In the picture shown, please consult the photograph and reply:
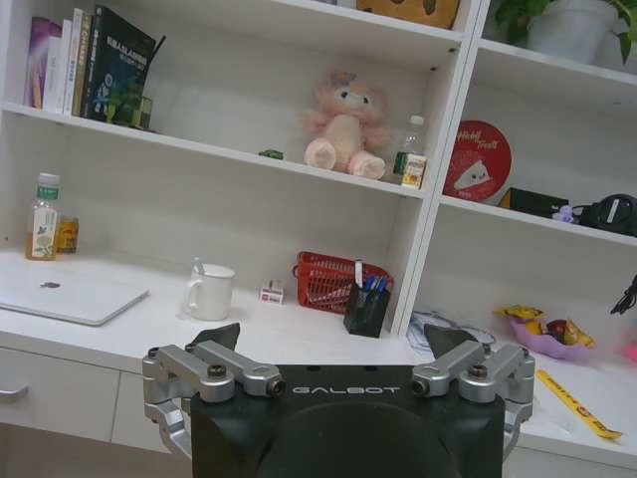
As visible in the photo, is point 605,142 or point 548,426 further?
point 605,142

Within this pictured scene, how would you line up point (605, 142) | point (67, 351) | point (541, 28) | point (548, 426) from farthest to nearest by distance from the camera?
point (605, 142)
point (541, 28)
point (548, 426)
point (67, 351)

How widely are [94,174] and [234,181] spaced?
1.344ft

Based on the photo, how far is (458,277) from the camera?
1175mm

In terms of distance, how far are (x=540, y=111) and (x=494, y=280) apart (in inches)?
19.91

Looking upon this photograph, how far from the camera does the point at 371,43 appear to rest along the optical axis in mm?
949

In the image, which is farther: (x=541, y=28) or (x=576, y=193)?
(x=576, y=193)

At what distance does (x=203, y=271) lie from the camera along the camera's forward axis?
77.6 cm

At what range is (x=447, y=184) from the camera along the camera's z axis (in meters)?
1.050

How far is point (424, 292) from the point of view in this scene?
1178 millimetres

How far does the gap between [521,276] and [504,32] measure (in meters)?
0.692

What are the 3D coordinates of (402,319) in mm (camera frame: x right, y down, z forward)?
(213, 184, 935)

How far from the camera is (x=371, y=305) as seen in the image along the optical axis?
0.880m

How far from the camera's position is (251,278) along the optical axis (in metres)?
1.165

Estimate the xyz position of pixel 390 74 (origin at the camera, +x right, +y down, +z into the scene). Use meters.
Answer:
(0.214, -0.470, 1.079)

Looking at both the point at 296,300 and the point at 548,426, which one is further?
the point at 296,300

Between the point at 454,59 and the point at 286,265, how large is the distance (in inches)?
27.20

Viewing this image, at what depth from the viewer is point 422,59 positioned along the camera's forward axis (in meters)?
0.985

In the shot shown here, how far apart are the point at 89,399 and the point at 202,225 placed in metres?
0.626

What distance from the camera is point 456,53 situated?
87.0 centimetres

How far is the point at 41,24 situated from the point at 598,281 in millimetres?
1651

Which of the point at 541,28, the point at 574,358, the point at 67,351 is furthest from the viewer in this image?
the point at 574,358

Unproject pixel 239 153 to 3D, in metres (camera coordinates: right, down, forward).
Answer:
(-0.167, -0.200, 0.874)
